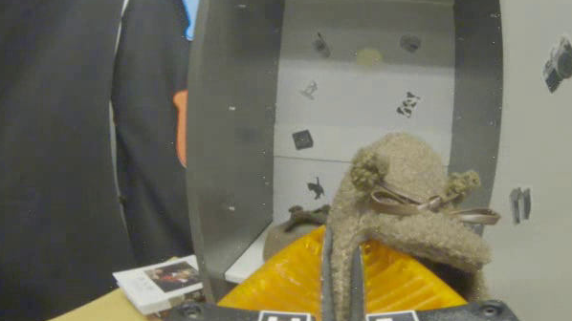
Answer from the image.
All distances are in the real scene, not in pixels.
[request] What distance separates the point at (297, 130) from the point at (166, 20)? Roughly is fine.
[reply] 0.69 metres
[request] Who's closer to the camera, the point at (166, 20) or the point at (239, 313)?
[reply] the point at (239, 313)
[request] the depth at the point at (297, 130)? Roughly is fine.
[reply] 0.61 metres
